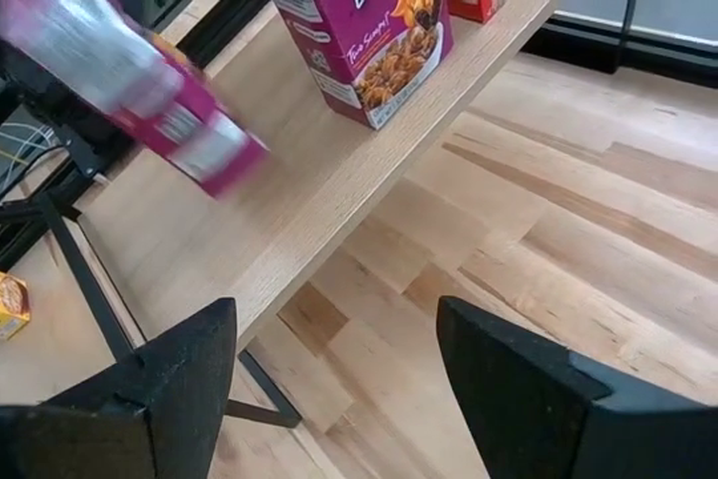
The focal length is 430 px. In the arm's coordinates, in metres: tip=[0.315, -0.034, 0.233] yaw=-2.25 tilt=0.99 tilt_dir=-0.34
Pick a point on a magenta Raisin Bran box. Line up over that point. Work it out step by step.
Magenta Raisin Bran box: pixel (374, 44)
Going straight down, the gripper lands at: (475, 432)
Error right in the picture: about 0.009 m, after correcting for the viewing angle (in raw pixels, the point is left of the landing spot)
Error up in the picture: about 0.159 m
Picture right, in the arm's axes = (cos(yaw), sin(yaw)) = (cos(-2.25), sin(-2.25)) = (-0.628, -0.778)
Picture up, in the arm's axes = (-sin(yaw), cos(yaw)) = (0.778, -0.628)
Move = error right * picture right + error up * picture up = 0.009 * (-0.628, -0.778) + 0.159 * (0.778, -0.628) = (0.118, -0.107) m
New position = tip + move = (0.315, -0.034) + (0.118, -0.107) = (0.433, -0.141) m
Length of the move = sqrt(0.118^2 + (-0.107)^2) = 0.159 m
Lined up already (within 0.02 m)? 0.159 >= 0.02, so no
